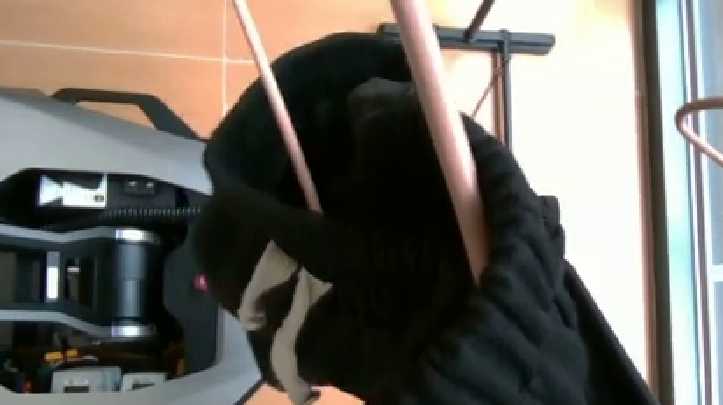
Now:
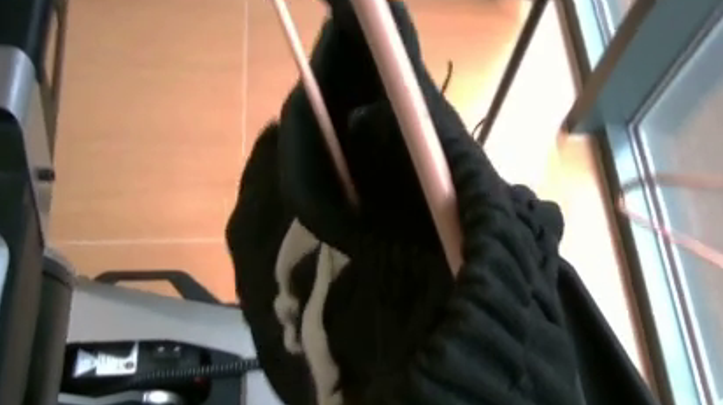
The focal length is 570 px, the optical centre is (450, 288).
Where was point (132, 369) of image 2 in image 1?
[102, 202]
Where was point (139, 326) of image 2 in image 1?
[107, 157]
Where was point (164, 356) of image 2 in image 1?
[136, 191]
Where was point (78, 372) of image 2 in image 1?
[42, 201]
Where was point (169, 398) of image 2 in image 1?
[144, 237]
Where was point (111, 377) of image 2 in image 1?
[79, 210]
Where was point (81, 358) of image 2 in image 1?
[45, 185]
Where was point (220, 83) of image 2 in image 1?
out of view
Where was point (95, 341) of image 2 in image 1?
[58, 168]
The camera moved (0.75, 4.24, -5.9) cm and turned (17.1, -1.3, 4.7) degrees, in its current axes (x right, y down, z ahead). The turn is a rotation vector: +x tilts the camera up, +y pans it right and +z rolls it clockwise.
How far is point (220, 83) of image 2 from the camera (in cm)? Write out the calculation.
In image 1: out of view, so can't triangulate
Estimated depth ≈ 133.2 cm
